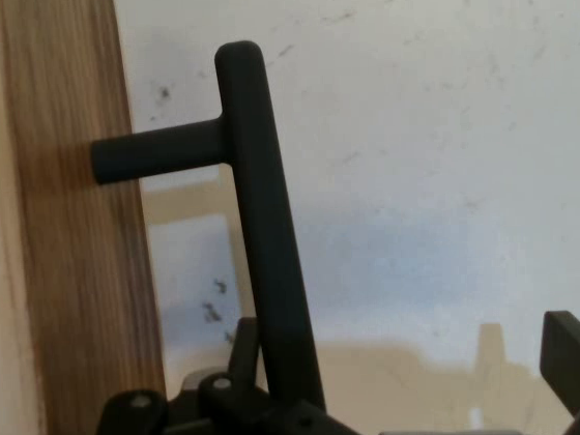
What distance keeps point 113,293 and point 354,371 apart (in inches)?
3.96

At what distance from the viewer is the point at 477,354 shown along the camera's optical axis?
23.6cm

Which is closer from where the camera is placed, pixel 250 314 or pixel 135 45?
pixel 250 314

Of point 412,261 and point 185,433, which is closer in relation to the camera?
point 185,433

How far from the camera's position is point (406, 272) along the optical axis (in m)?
0.243

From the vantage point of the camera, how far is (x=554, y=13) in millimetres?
257

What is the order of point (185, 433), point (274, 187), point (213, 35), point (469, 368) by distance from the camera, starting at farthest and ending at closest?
point (213, 35), point (469, 368), point (274, 187), point (185, 433)

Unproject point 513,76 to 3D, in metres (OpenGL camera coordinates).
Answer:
(0.089, 0.057, -0.254)

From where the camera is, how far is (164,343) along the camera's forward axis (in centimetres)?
24.3

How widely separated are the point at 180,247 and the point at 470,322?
11.6cm

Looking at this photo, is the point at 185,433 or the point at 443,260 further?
the point at 443,260

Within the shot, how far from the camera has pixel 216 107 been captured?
0.259 m

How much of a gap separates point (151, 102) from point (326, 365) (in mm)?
128

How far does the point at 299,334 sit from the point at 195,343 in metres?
0.086

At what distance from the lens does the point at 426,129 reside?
0.827 ft

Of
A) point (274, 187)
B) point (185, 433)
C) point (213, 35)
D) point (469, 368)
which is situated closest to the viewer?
point (185, 433)

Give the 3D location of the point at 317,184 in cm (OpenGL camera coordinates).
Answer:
(1.1, 1.3, -25.1)

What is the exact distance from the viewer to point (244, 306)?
24.4cm

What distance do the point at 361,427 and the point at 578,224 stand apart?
0.113 m

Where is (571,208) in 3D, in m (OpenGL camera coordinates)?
(0.108, 0.003, -0.244)

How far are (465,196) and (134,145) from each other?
0.131 meters

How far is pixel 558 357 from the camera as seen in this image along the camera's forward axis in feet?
0.526

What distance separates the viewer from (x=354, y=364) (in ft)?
0.782
